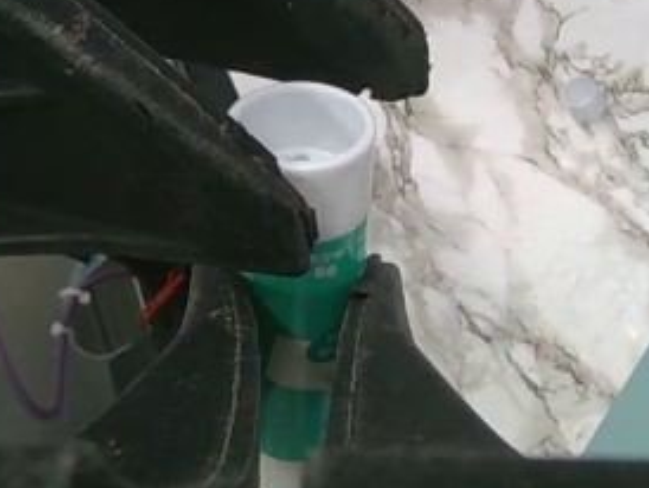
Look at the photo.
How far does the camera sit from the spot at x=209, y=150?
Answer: Approximately 0.107 m.
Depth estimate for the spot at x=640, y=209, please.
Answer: Approximately 0.483 m.
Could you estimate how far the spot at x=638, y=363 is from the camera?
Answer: Approximately 0.454 m.
